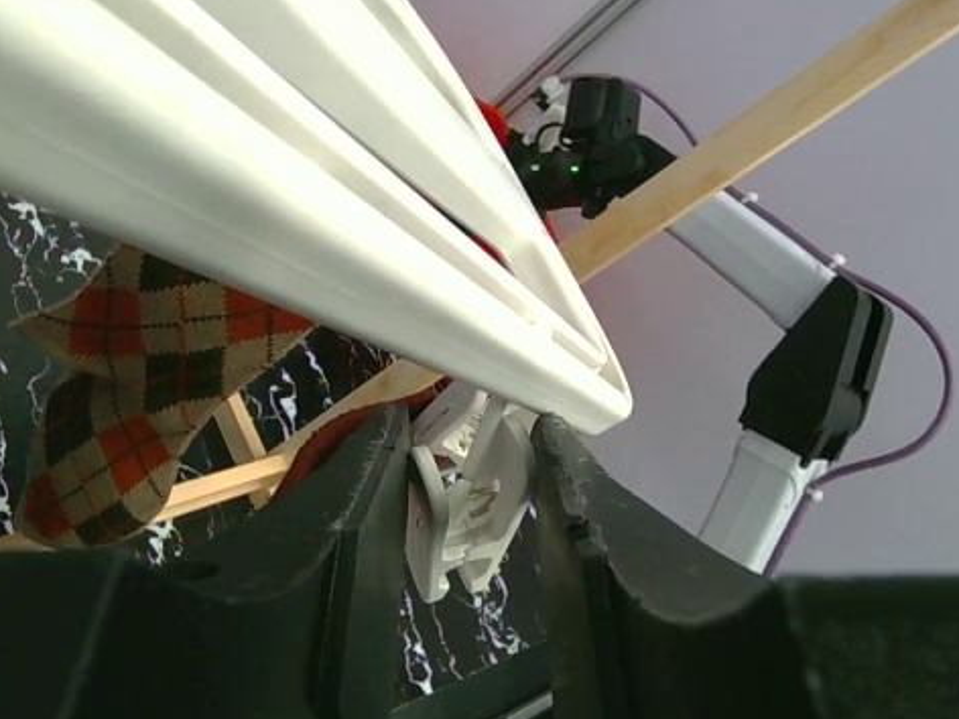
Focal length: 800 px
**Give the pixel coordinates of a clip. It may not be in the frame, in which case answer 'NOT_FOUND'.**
[466, 510]

